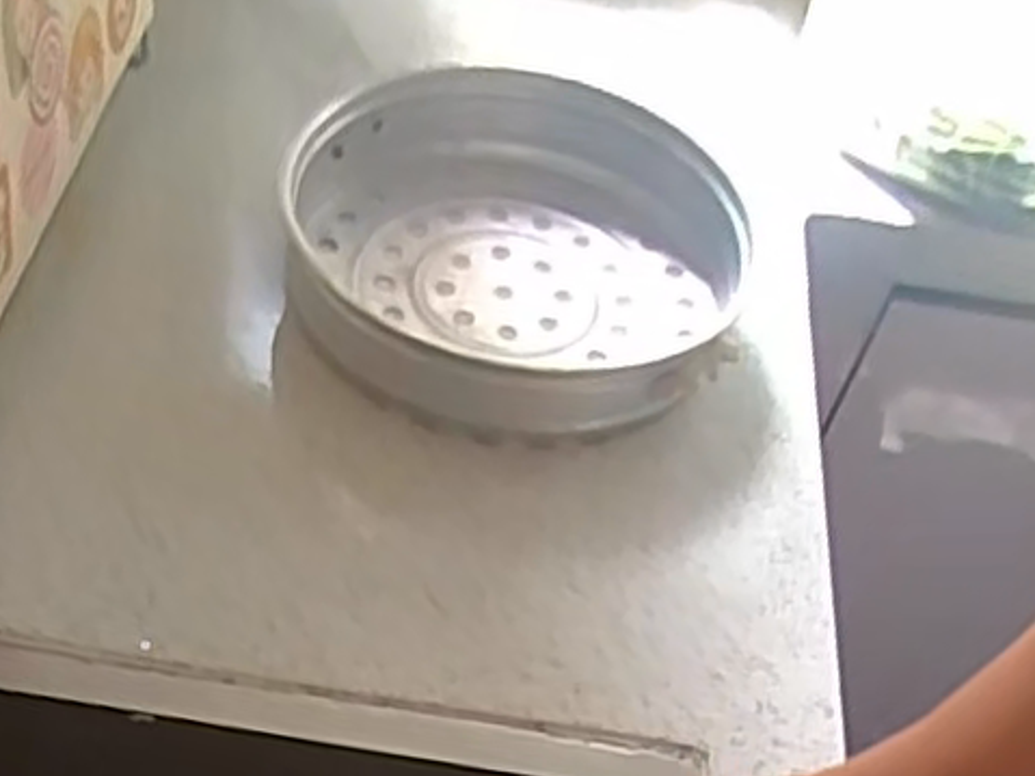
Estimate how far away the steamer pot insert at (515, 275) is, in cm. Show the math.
Endpoints: (285, 252), (751, 252)
Real size ≈ 25.8 cm
Size in the image = 751 − 285 = 466 px
Focal length ≈ 1380 px
Depth = focal length × real size ÷ size in the image = 1380 × 25.8 ÷ 466 = 76.4 cm
